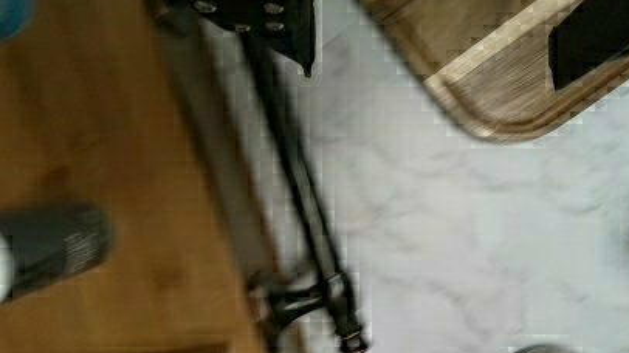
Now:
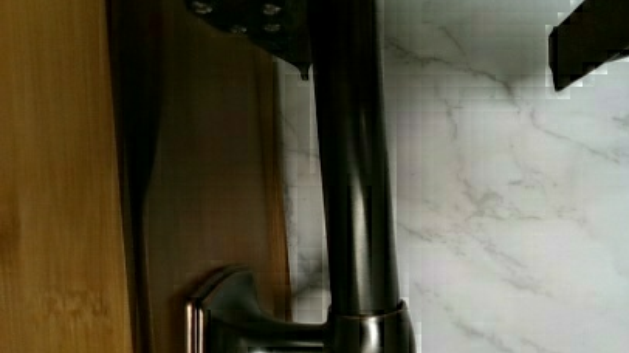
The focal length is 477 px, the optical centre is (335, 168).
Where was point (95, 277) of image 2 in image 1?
[220, 283]
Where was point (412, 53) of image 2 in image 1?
[325, 136]
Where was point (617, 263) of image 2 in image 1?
[452, 226]
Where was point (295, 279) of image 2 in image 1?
[285, 276]
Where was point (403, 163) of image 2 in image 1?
[333, 197]
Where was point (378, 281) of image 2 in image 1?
[332, 260]
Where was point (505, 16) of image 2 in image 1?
[369, 109]
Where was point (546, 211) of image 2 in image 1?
[411, 207]
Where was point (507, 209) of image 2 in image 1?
[392, 211]
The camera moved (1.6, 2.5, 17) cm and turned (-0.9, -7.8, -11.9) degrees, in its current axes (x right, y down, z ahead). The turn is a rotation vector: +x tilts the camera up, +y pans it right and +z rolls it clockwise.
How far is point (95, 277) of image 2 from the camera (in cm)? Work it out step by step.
In image 1: (220, 283)
Lens distortion: small
Without the rotation = (220, 283) rotated by (0.9, 7.8, 11.9) degrees = (267, 253)
Disparity in x = 267 - 95 = 172 px
Pixels from centre = 267 - 335 = -68 px
Depth = (focal length * move right - pixels from centre * move ahead) / disparity = (477 * 1.6 - (-68) * 17) / 172 = (763.2 - (-1156)) / 172 = 1919.2 / 172 = 11.2 cm
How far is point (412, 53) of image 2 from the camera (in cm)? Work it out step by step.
In image 1: (325, 136)
Lens distortion: small
Without the rotation = (325, 136) rotated by (0.9, 7.8, 11.9) degrees = (397, 134)
Disparity in y = 134 - 53 = 81 px
Pixels from centre = 134 - 168 = -34 px
Depth = (focal length * move down - pixels from centre * move ahead) / disparity = (477 * 2.5 - (-34) * 17) / 81 = (1192.5 - (-578)) / 81 = 1770.5 / 81 = 21.9 cm
